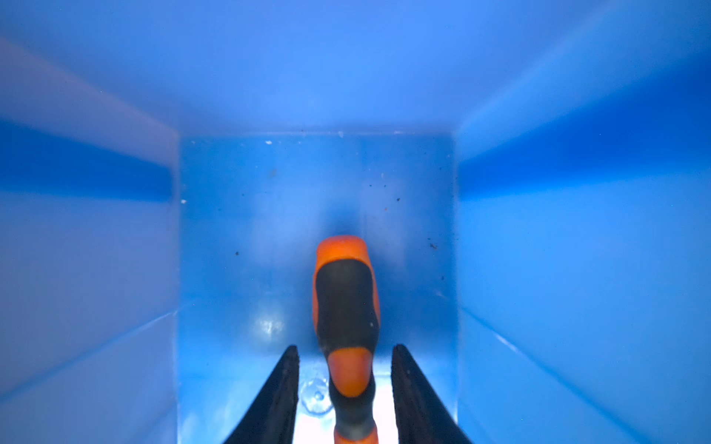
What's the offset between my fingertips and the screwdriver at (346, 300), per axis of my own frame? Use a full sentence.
Relative to the gripper's fingertips, the screwdriver at (346, 300) is positioned 0.1 centimetres to the left, 2.4 centimetres up and 0.6 centimetres forward.
